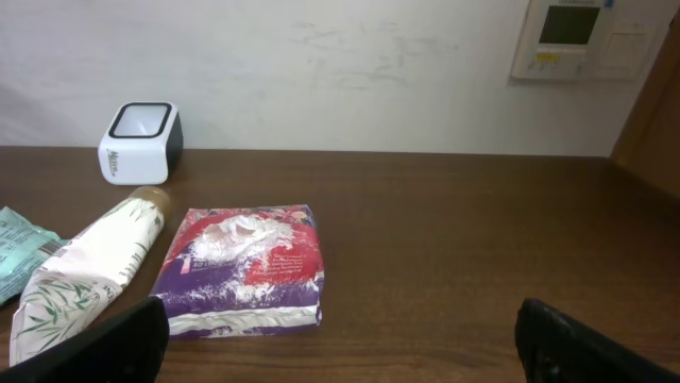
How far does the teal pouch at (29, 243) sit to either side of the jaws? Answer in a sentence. The lateral offset of the teal pouch at (29, 243) from the gripper fingertips is 28.5 centimetres left.
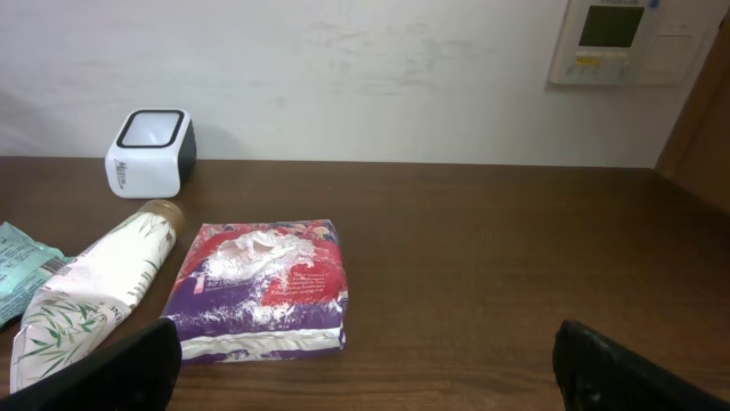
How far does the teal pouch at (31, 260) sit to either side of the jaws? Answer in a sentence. The lateral offset of the teal pouch at (31, 260) from the gripper fingertips is 28.5 centimetres left.
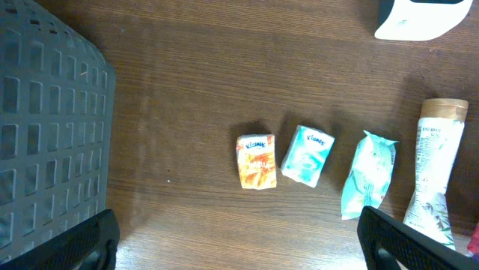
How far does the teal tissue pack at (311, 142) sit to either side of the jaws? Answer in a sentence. The lateral offset of the teal tissue pack at (311, 142) from the gripper fingertips is 9.9 centimetres right.
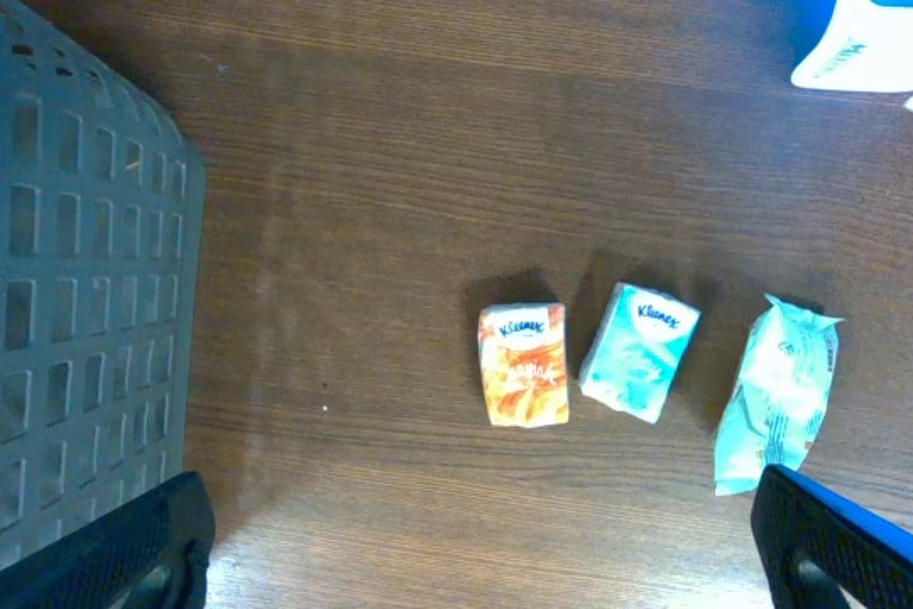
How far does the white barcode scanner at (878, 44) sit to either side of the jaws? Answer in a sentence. The lateral offset of the white barcode scanner at (878, 44) from the gripper fingertips is 21.9 centimetres right.
